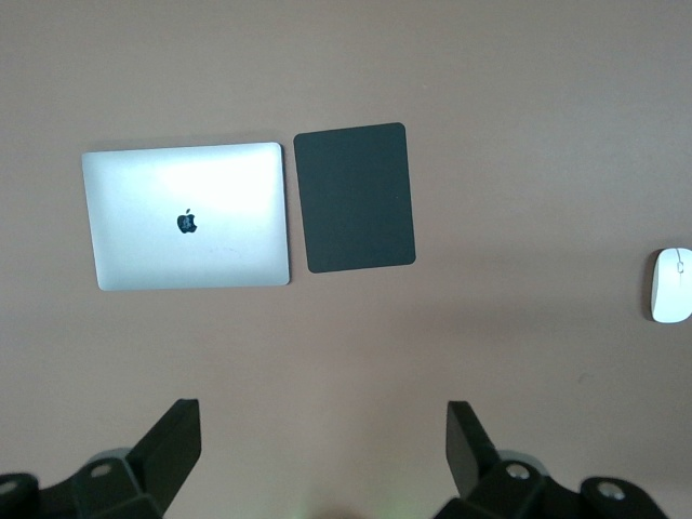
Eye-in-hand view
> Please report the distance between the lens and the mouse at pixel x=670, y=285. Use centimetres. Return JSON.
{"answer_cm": 60.4}
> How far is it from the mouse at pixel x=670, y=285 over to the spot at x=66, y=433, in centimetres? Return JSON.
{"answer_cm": 98.2}
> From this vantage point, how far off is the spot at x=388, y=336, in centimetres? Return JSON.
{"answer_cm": 65.6}
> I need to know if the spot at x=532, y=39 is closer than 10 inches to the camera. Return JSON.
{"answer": false}
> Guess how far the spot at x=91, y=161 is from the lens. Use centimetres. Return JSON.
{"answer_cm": 62.7}
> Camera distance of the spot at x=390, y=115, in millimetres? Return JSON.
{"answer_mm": 606}
